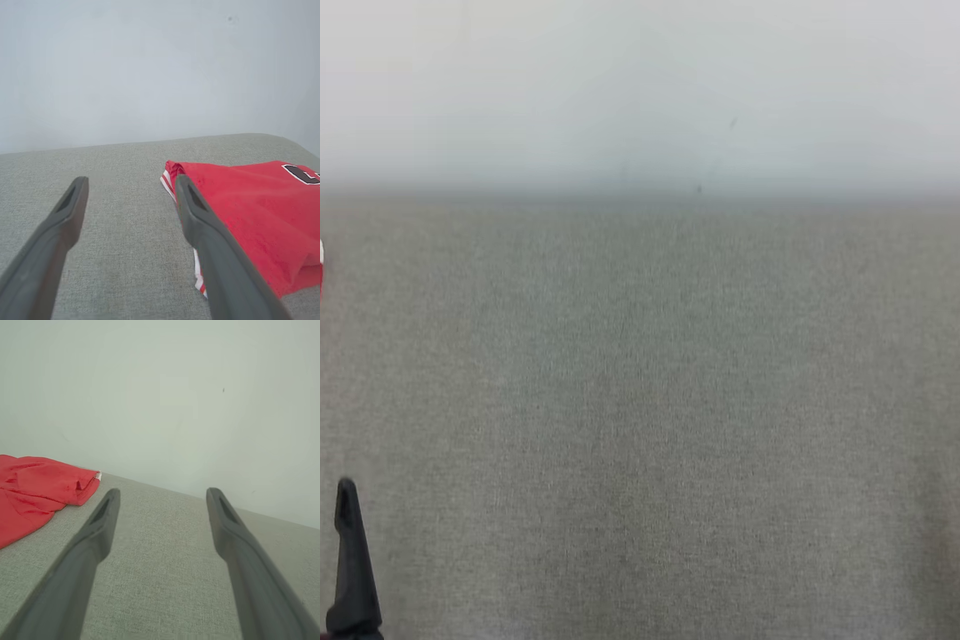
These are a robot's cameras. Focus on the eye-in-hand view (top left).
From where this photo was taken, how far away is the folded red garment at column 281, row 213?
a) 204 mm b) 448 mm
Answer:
a
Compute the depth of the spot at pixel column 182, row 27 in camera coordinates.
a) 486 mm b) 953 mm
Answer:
a
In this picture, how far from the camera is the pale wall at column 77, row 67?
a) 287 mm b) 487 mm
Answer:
b
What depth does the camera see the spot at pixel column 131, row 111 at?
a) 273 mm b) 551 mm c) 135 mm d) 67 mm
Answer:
b
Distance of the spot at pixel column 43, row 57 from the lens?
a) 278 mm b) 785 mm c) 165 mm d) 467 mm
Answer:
d
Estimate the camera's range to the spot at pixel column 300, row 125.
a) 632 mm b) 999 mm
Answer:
a
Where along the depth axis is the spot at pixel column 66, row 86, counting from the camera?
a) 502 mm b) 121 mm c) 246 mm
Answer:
a
